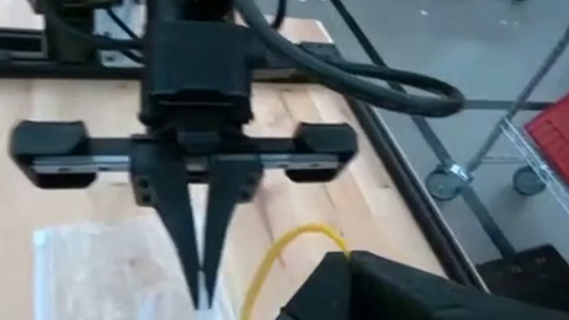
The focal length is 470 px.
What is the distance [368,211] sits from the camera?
21.44 inches

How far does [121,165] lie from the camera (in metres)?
0.261

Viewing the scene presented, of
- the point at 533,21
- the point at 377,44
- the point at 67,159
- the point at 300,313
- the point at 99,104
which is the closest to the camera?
the point at 300,313

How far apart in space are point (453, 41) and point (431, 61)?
339mm

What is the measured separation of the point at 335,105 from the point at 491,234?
1.182m

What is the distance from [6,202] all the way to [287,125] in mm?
329

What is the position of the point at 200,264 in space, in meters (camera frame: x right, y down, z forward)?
(-0.044, 0.055, 0.246)

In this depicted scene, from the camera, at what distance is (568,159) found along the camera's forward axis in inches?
49.66

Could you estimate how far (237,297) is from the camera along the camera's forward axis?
42.4 centimetres

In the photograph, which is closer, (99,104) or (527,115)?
(99,104)

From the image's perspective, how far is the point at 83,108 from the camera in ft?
1.805

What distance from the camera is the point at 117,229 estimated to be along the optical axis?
0.447 metres

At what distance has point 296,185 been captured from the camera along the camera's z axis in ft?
1.790

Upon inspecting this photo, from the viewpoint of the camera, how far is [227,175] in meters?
0.252

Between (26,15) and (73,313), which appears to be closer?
(73,313)

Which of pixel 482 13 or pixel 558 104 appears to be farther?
pixel 482 13

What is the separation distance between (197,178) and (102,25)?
449 mm

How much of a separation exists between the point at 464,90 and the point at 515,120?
2.149ft

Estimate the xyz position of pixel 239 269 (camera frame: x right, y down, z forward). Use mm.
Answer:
(-43, 105, 446)

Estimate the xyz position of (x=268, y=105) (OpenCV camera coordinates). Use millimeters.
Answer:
(-21, -73, 643)

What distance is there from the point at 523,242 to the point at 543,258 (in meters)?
0.941

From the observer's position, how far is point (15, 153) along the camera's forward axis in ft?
0.759

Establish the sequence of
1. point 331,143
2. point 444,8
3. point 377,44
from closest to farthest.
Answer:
point 331,143
point 377,44
point 444,8
